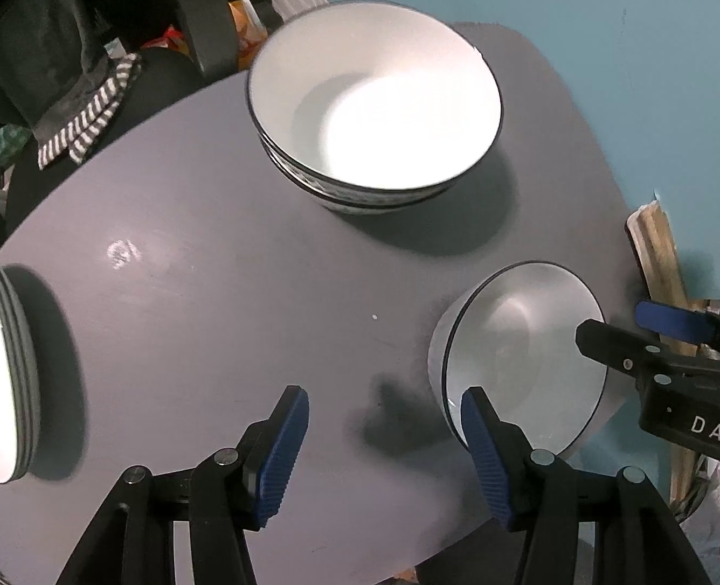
Query: Find the distance between point 529,485 and point 177,468. Answer in centimeters. Just the number.
Result: 20.9
Query: At what distance from the camera does point 216,406 appear? Answer in centimeters. Just the number.
Result: 18.1
Query: Point 177,468 is how far from the camera? Answer in centimeters. Just the number.
Result: 17.3
Query: Camera-wise, point 204,505 or point 432,383, which is closer?
Result: point 204,505
